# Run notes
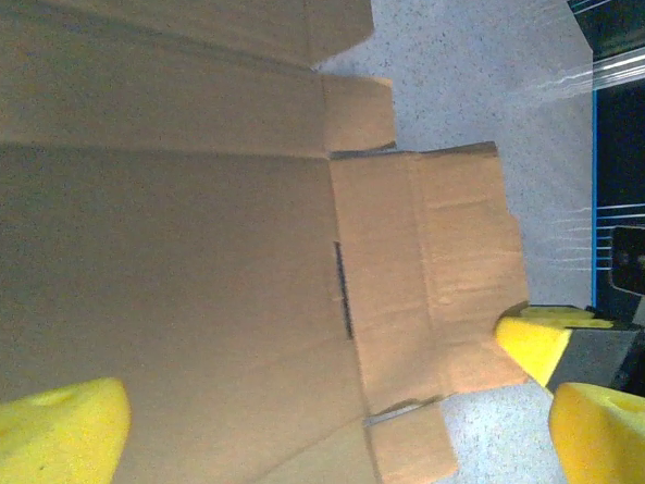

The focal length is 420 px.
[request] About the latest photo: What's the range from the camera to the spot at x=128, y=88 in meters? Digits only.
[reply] 0.175
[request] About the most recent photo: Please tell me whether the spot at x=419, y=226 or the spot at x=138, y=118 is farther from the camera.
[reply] spot at x=419, y=226
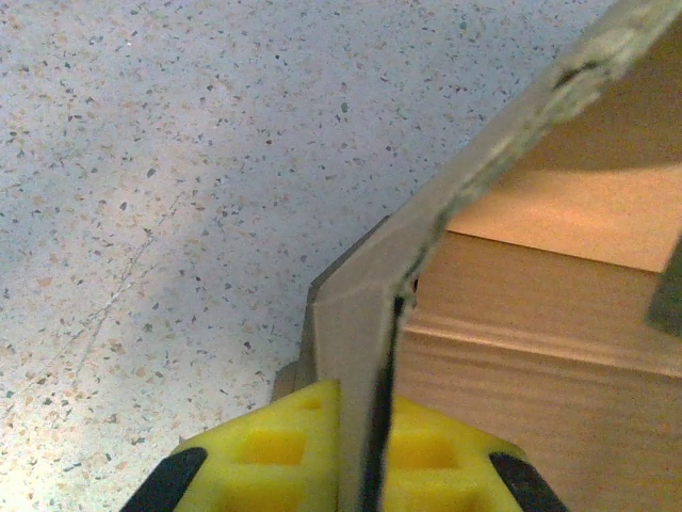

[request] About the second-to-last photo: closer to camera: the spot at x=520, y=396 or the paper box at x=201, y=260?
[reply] paper box at x=201, y=260
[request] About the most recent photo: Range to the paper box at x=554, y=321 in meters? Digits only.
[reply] 0.193
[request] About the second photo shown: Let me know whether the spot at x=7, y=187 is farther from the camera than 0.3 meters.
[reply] No
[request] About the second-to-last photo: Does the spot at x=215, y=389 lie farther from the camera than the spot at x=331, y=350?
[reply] No
